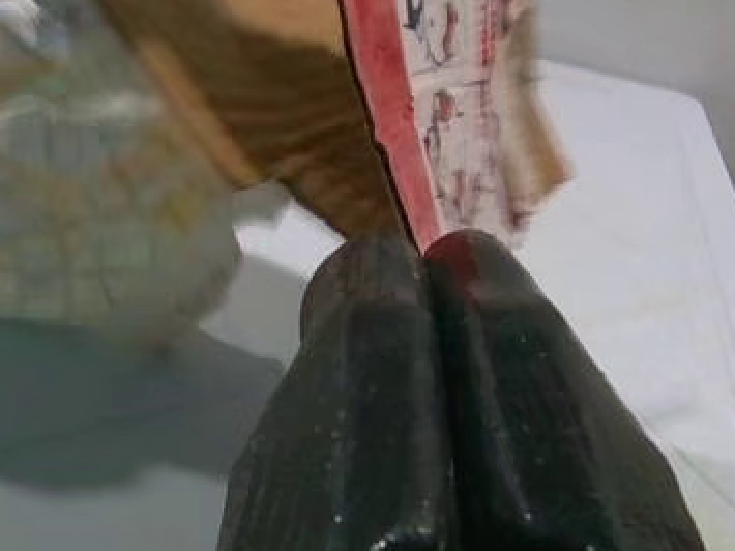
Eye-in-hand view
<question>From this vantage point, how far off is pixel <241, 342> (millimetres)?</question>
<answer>240 millimetres</answer>
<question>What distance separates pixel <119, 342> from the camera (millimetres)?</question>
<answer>226 millimetres</answer>
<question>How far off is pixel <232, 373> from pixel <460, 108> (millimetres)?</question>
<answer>107 millimetres</answer>
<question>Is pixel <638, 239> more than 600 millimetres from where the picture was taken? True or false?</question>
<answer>false</answer>
